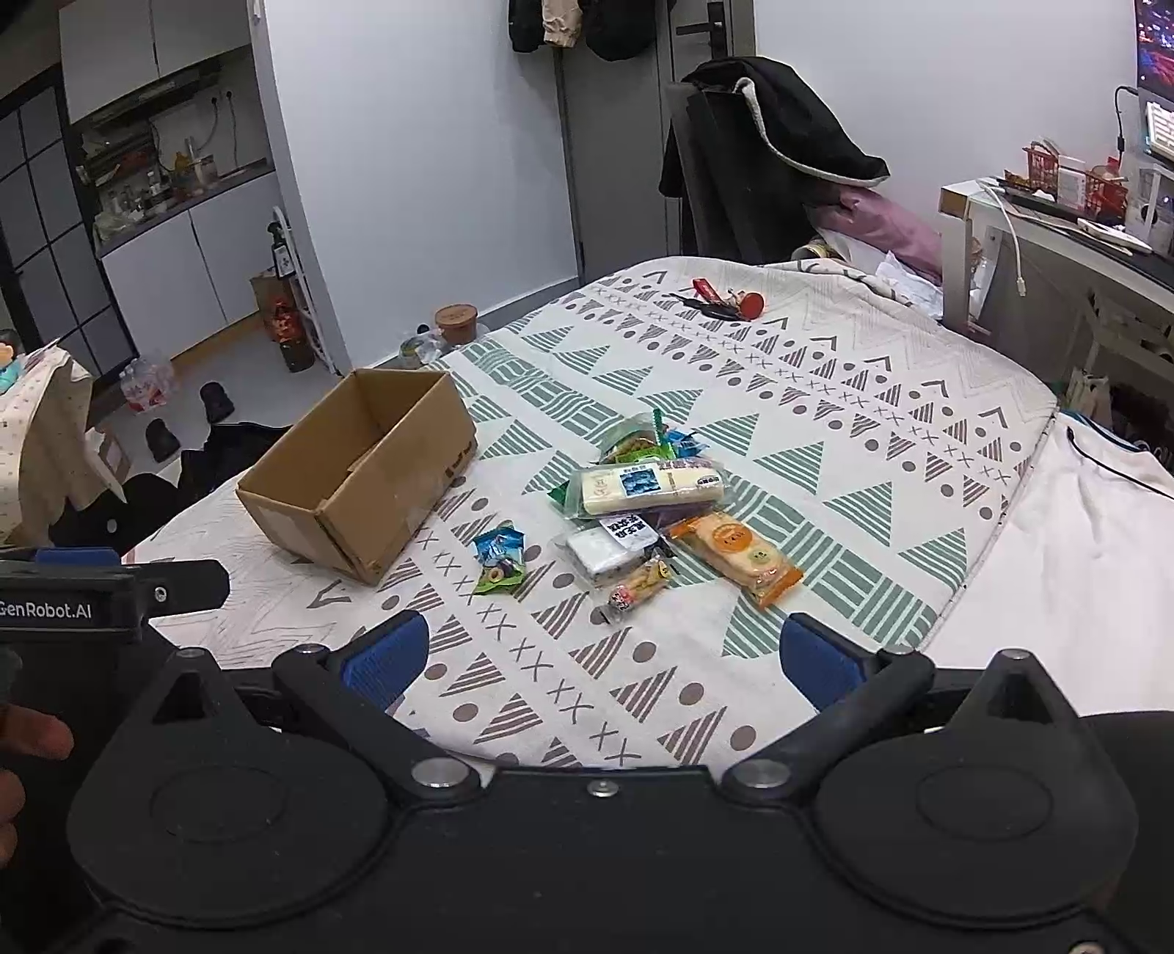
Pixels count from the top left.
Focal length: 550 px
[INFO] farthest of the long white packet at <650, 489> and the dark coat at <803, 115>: the dark coat
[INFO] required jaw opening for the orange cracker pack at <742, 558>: 4.1cm
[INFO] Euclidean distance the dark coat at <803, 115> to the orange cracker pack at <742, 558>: 84.7cm
